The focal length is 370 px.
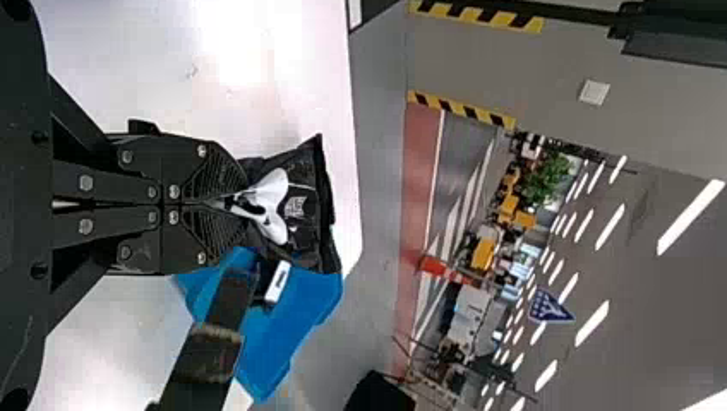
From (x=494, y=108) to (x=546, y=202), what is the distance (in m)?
6.985

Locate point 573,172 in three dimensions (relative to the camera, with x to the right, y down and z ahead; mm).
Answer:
(4635, -709, 8163)

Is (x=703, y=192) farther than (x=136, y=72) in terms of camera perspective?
Yes

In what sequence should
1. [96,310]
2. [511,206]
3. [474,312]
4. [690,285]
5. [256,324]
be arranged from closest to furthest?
[96,310] < [256,324] < [690,285] < [474,312] < [511,206]

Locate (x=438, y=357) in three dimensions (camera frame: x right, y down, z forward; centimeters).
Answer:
(152.8, 316.6, 763.0)

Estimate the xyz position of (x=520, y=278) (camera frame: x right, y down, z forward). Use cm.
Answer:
(338.5, 161.2, 800.9)

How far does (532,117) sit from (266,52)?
226.5 cm

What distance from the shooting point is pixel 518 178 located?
342.73 inches

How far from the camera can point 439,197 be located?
15.507 feet

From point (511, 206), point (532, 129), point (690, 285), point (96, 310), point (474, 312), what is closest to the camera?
point (96, 310)

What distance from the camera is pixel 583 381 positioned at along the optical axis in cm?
508.4

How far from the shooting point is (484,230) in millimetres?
7821

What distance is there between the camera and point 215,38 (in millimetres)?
365

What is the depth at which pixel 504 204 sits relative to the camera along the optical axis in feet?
27.971

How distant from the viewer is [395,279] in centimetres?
434.2

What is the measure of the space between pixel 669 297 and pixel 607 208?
276.8 cm

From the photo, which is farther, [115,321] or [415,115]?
[415,115]

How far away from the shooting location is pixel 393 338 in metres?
5.321

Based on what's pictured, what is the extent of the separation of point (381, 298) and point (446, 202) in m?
1.769

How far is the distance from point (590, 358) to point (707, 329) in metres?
2.125

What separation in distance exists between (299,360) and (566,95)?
8.510 ft

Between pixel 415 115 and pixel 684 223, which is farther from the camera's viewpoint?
pixel 684 223

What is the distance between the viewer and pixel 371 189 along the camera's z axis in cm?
285.0
